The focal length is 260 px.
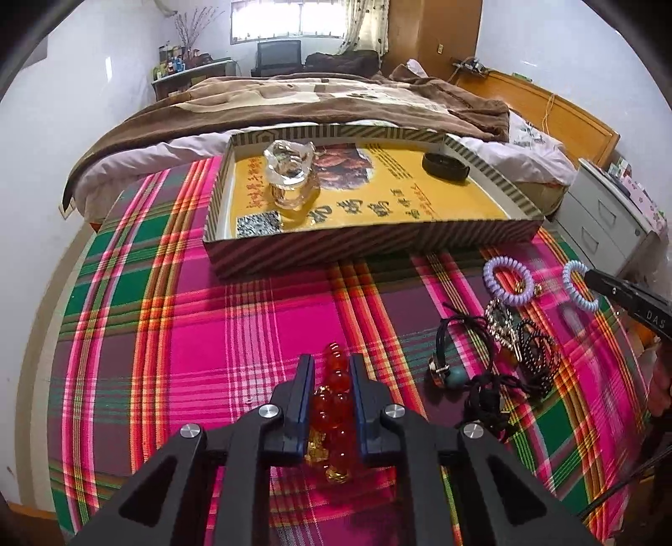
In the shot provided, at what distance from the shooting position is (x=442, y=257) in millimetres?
199

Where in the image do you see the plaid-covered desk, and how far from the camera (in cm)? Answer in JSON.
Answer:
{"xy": [177, 319], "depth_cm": 15.0}

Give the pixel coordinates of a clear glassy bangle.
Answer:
[290,178]

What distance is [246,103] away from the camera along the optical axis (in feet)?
2.21

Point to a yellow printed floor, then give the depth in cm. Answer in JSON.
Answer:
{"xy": [434, 199], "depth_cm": 24.8}

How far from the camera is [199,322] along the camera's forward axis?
151 mm

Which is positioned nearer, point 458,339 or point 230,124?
point 458,339

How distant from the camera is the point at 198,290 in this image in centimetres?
16.6

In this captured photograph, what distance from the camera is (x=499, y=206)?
0.874ft

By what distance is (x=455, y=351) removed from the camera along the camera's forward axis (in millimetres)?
148

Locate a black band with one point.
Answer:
(445, 167)

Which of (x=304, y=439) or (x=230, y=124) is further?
(x=230, y=124)

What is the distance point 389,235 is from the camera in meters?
0.17

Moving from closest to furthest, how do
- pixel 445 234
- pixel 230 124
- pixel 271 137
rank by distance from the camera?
pixel 445 234 < pixel 271 137 < pixel 230 124

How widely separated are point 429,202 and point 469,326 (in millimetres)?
143

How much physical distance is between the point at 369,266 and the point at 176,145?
1.942ft

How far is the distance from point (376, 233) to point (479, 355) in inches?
4.24

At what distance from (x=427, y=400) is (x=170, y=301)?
18.0 centimetres

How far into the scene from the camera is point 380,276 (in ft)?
0.60

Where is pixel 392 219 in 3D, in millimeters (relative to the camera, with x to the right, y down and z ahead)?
(53, -66, 218)

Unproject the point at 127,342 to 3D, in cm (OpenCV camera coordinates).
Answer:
(-14.2, 3.3, 13.5)
